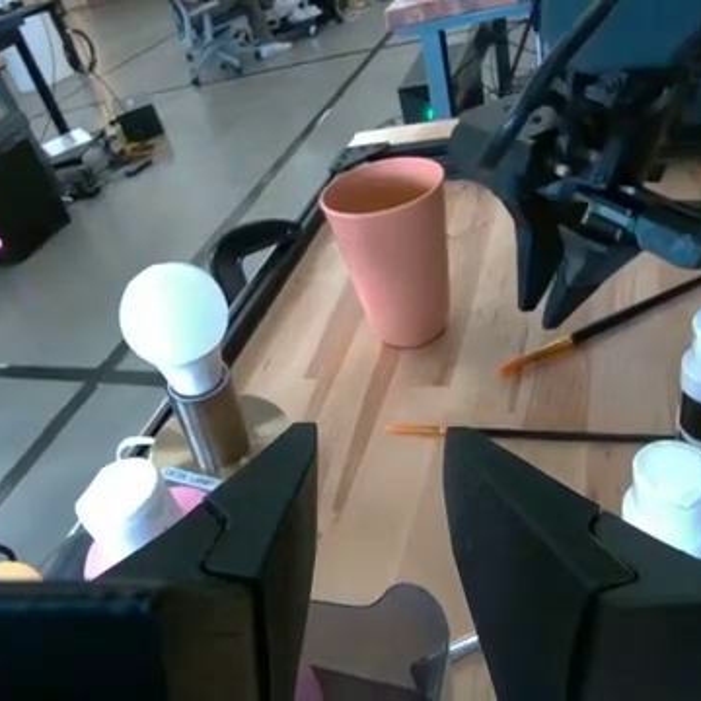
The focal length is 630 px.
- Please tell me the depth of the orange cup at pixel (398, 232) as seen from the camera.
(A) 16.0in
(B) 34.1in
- A
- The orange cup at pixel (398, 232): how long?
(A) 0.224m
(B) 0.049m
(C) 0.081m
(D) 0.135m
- D
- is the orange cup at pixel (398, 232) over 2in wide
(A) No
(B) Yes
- B
